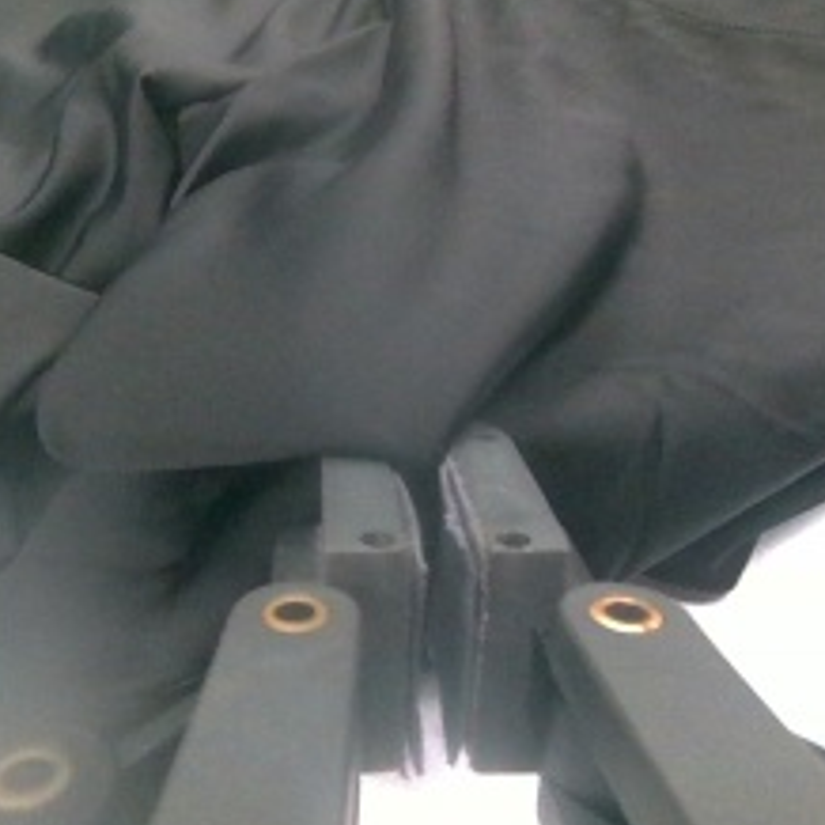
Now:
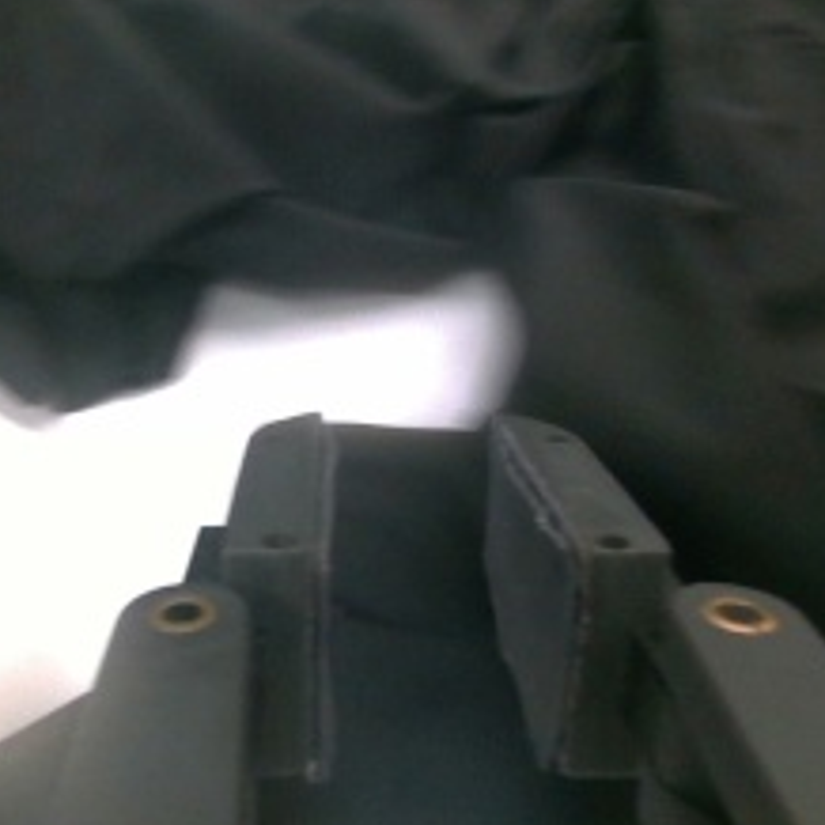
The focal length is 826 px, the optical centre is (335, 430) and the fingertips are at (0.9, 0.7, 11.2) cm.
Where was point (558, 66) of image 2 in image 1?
[291, 43]
